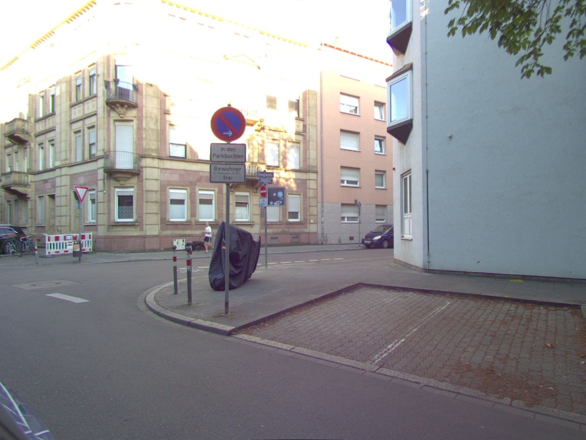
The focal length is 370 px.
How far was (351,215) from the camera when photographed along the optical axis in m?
28.0

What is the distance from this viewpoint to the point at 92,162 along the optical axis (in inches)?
830

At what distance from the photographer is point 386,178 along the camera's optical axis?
29.7 metres

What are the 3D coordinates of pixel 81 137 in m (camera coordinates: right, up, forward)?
(-12.56, 4.78, 22.03)

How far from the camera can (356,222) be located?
28.2 metres

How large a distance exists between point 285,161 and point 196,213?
7.08 metres

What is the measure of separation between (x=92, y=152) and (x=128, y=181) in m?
3.94

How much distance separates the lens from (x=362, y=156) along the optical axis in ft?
93.2

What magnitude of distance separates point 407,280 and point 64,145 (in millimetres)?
22845

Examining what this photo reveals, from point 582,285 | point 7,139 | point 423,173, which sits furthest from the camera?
point 7,139

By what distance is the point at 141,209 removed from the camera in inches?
791

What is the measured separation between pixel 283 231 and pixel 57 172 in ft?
48.5

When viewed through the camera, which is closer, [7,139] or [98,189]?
[98,189]

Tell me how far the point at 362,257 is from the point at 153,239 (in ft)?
37.1

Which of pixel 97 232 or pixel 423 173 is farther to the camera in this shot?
pixel 97 232

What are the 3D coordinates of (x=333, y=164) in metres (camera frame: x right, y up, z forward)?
(2.98, 3.98, 26.83)

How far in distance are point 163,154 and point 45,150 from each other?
34.4 feet

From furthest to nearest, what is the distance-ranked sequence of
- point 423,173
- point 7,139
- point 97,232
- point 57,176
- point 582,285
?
point 7,139 → point 57,176 → point 97,232 → point 423,173 → point 582,285

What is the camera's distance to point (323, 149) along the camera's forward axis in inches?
1042

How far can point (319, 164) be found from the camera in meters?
26.2

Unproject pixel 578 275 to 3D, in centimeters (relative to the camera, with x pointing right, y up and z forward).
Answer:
(632, -120, 791)

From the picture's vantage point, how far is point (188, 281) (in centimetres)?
982

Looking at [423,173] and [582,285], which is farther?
[423,173]
